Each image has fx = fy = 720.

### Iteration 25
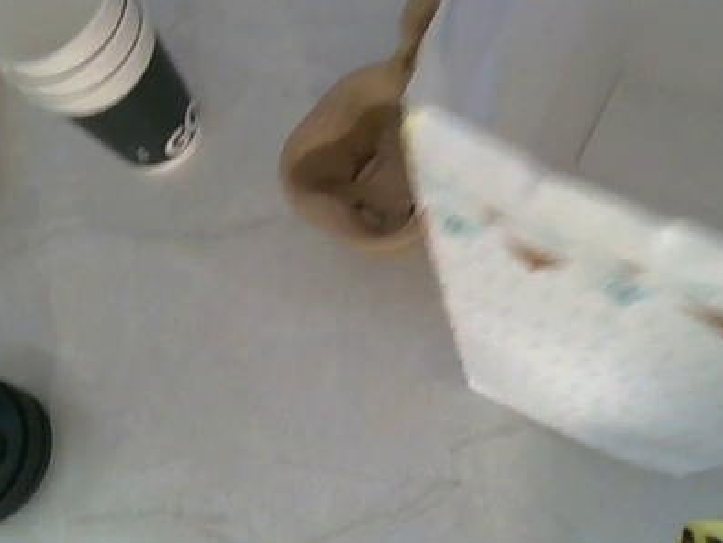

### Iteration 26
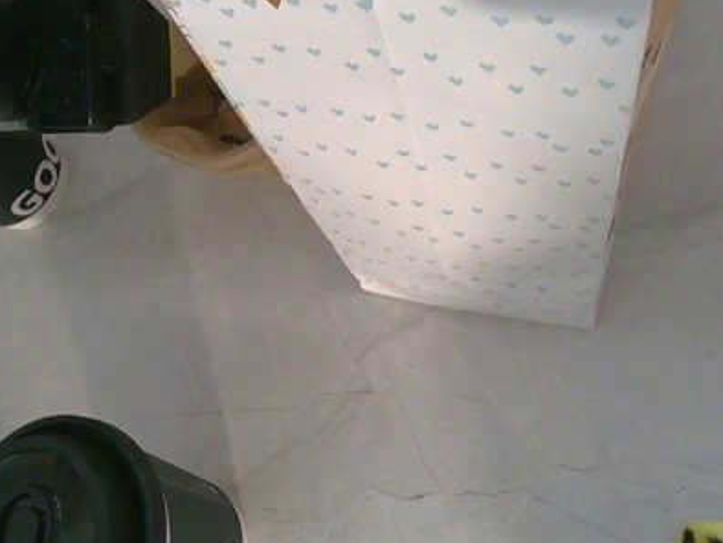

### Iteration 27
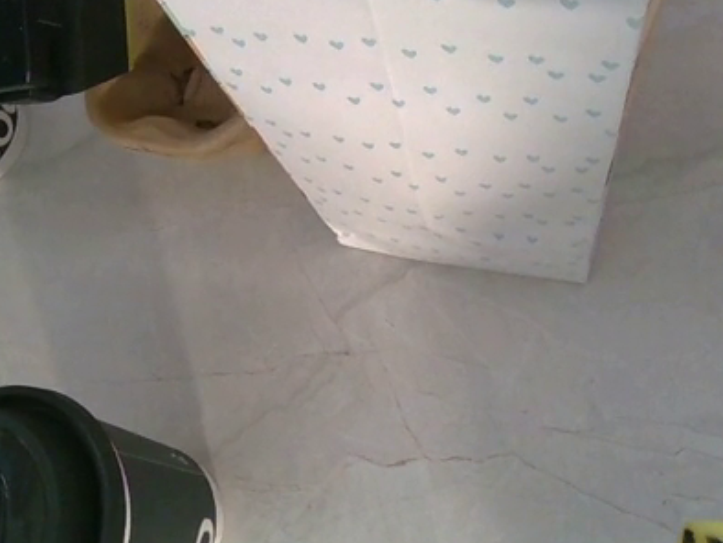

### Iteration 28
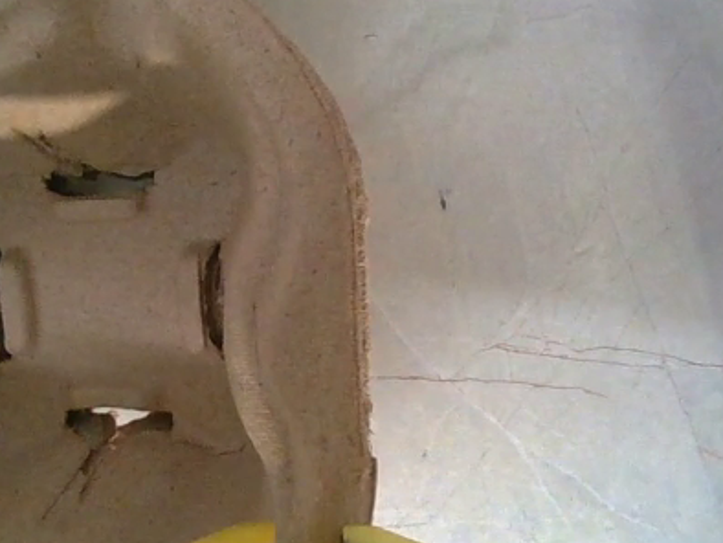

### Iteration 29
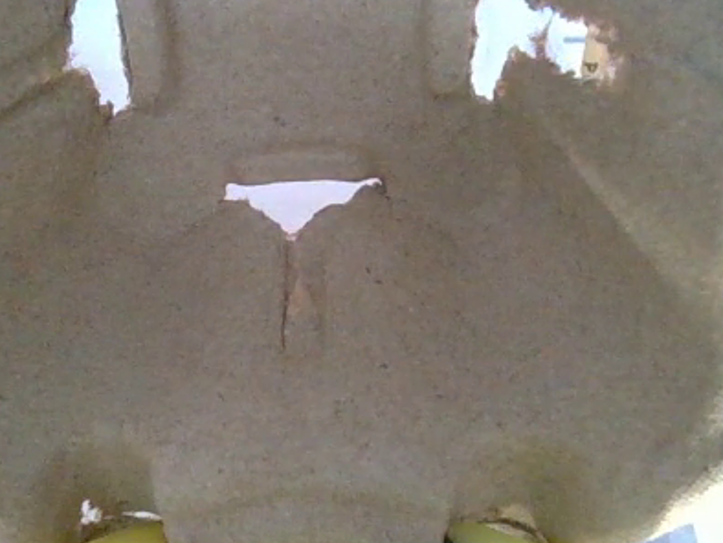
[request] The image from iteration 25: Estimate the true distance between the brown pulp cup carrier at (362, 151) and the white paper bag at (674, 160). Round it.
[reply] 18cm
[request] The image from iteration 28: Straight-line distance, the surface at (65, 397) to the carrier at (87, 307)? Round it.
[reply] 2cm
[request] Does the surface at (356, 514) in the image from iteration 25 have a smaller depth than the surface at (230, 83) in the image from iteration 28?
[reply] No
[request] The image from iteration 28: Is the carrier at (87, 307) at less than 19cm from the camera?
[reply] Yes
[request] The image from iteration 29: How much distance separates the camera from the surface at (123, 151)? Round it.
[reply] 9cm
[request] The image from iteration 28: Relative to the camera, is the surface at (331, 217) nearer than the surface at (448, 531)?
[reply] Yes
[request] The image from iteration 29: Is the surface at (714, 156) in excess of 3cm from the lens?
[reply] Yes
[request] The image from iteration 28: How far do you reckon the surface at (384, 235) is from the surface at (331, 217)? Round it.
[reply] 5cm
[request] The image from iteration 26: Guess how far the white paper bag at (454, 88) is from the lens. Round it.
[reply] 18cm
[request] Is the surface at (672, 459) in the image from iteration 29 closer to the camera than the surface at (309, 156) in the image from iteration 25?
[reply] Yes
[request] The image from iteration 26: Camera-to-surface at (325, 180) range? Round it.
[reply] 24cm
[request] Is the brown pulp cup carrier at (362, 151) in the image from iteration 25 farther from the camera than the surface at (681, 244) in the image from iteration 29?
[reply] Yes
